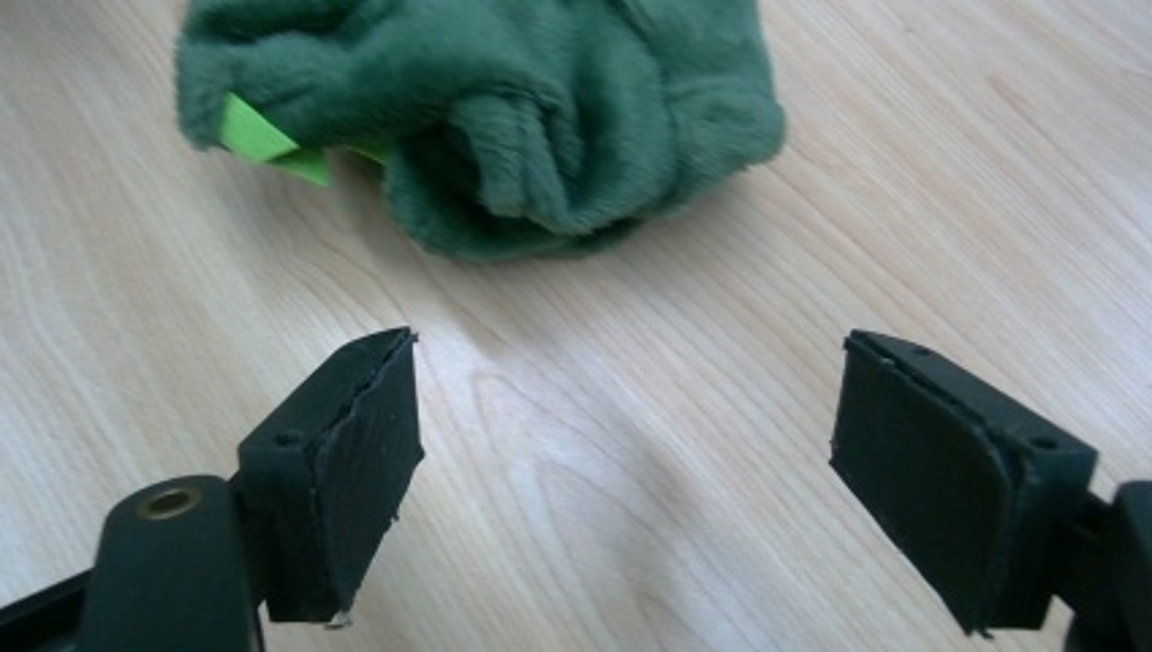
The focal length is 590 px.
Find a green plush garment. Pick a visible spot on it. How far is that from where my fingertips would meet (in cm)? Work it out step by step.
Where the fingertips would meet: at (621, 371), depth ≈ 11.2 cm
Green plush garment: at (561, 112), depth ≈ 12.0 cm
Ahead = object depth - fingertip depth = 12.0 - 11.2 = 0.8 cm
Right of the fingertips ≈ -1.2 cm
Down from the fingertips ≈ -5.2 cm
Straight-line distance = √(ahead² + right² + down²) = √(0.8² + (-1.2)² + (-5.2)²) = 5.4 cm
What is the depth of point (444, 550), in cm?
13.6
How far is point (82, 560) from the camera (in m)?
0.12
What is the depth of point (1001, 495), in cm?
6.5
